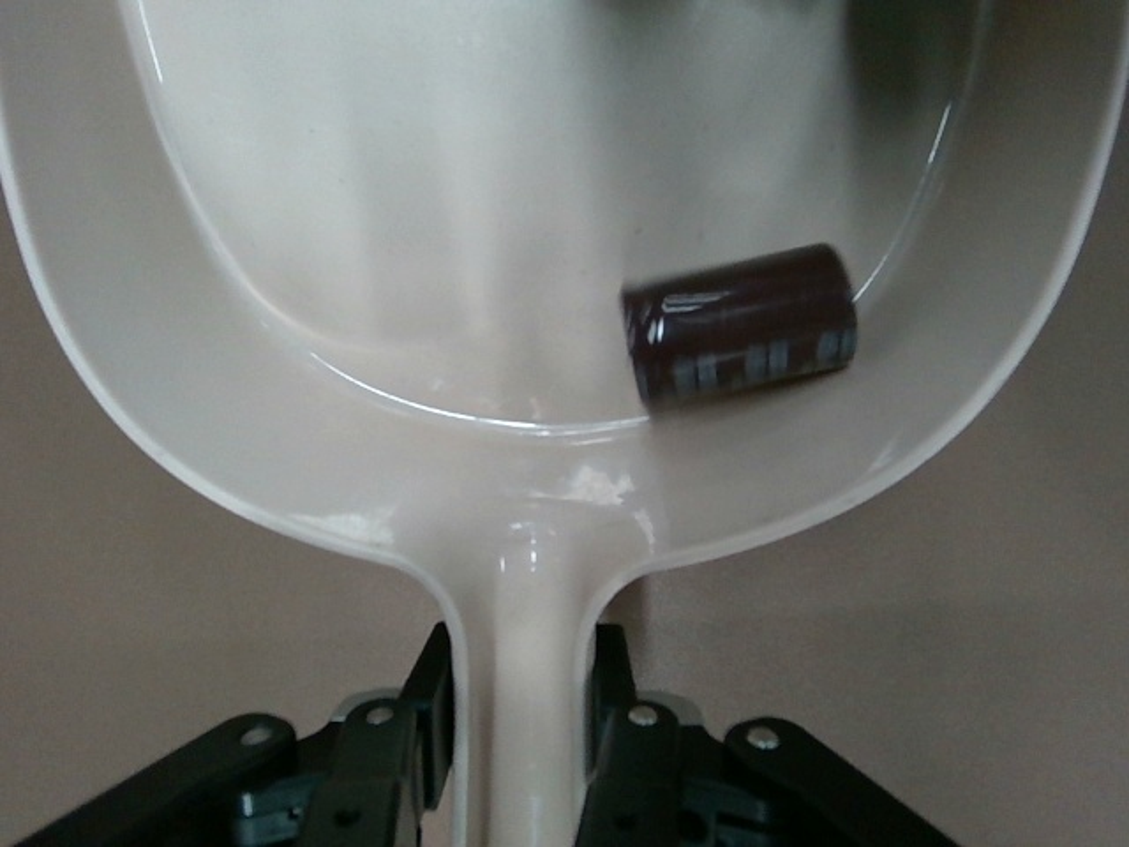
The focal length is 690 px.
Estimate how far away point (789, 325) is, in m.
0.168
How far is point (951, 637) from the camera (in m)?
0.201
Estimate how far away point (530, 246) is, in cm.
18.4
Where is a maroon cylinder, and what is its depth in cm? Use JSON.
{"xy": [740, 329], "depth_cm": 17.1}
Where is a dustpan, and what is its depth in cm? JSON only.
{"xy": [353, 214], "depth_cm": 18.3}
